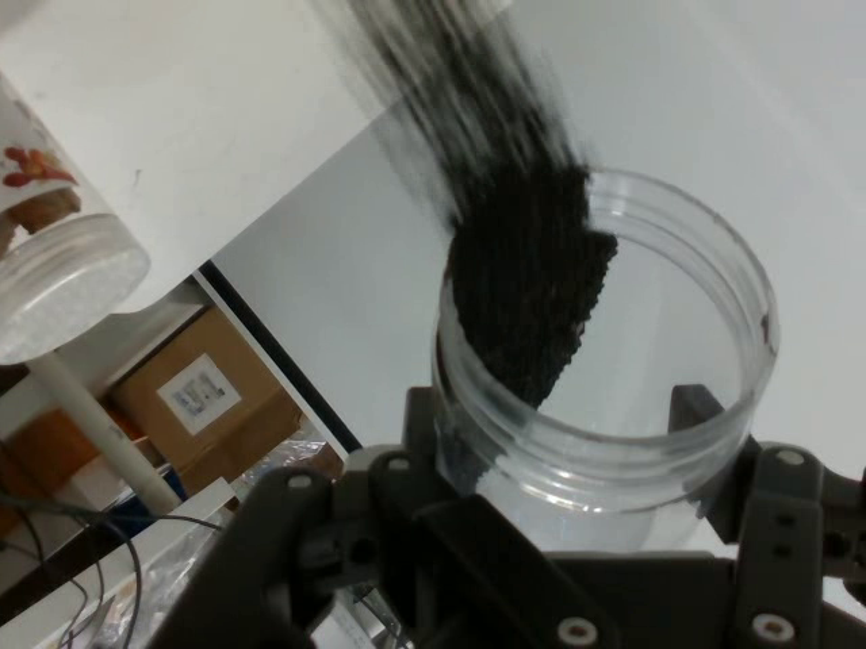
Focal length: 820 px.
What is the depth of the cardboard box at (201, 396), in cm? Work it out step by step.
Actual span: about 24.0 cm
Edges: (162, 350), (255, 461)
Span in pixels = sqrt((255 - 162)^2 + (461 - 350)^2) = 145 px
Depth = focal length * actual span / span in pixels = 820 * 24.0 / 145 = 135.7 cm
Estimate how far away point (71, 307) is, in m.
0.293
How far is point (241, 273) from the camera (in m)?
1.176
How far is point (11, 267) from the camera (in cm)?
26.5
